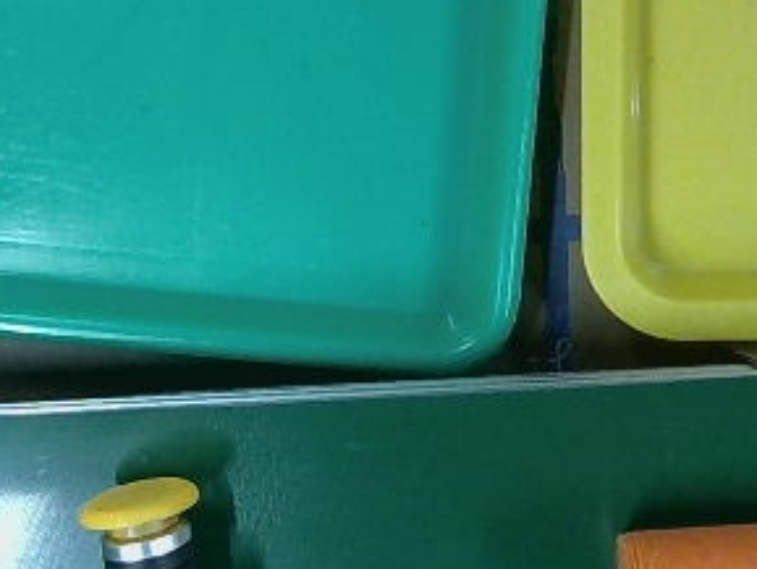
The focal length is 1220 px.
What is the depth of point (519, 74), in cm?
44.0
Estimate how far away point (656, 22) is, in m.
0.456
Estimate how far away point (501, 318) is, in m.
0.445
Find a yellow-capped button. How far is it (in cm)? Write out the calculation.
Location: (129, 512)
Opposite edges: (79, 519), (198, 499)
Apparent span = √((198 - 79)² + (519 - 499)²) = 121 px
Actual span ≈ 3.8 cm
Depth = focal length · actual span / apparent span = 1220 · 3.8 / 121 = 38.3 cm
